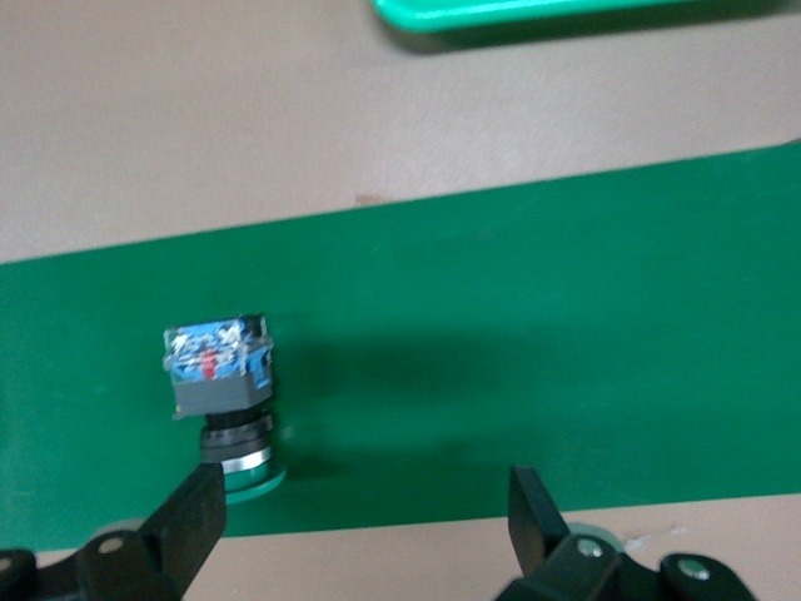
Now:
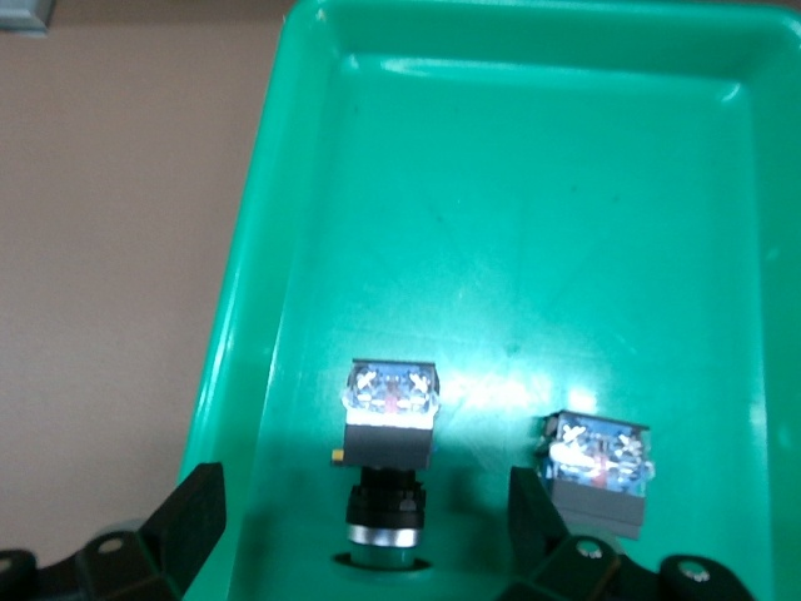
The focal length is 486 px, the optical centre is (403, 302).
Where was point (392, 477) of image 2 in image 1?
moved
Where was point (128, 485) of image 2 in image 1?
out of view
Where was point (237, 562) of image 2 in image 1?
out of view
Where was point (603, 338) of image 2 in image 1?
out of view
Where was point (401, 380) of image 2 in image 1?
moved
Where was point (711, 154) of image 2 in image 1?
out of view
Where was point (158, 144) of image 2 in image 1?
out of view
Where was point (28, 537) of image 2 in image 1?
out of view
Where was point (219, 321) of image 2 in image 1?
out of view
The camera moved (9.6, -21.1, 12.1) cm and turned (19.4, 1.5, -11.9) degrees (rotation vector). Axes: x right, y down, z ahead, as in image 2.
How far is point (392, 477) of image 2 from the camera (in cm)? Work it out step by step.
In image 1: it moved, so can't triangulate
Depth ≈ 17.9 cm
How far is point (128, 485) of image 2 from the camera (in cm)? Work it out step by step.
In image 1: out of view, so can't triangulate
Depth ≈ 20.8 cm
